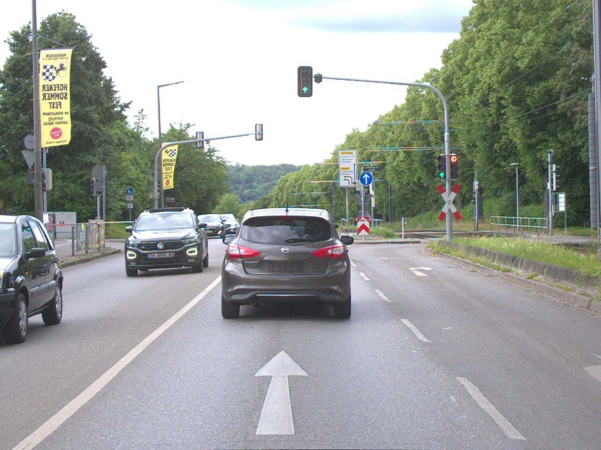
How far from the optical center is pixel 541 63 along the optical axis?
68.6 meters

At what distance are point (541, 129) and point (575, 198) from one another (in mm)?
5940

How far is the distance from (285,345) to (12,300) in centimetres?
344

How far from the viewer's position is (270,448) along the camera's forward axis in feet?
26.6

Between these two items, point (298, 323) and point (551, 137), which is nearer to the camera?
point (298, 323)

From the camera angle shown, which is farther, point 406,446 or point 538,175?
point 538,175

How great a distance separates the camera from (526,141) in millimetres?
73537

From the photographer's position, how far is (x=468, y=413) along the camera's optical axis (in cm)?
944

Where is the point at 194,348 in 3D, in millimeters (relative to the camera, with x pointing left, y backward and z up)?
(1144, -13963, -1327)

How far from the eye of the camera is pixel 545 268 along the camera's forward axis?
26.0 meters

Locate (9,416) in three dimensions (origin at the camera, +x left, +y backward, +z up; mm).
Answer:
(2150, -9534, -1408)

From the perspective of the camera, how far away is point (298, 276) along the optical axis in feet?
54.7

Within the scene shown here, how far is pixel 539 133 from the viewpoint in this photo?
72.4 meters

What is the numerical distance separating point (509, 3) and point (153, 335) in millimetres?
60932

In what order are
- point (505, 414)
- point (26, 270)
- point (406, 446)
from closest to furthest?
point (406, 446) < point (505, 414) < point (26, 270)

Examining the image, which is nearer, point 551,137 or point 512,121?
point 551,137

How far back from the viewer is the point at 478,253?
3552cm

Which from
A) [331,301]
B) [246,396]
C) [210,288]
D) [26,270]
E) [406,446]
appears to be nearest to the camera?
[406,446]

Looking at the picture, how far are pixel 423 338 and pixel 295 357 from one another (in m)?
2.34

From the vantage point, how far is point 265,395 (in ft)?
33.9

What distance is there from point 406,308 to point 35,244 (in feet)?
19.3

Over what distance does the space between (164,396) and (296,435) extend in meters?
2.19

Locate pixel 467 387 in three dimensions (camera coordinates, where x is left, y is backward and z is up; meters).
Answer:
(-1.40, -10.77, -1.35)
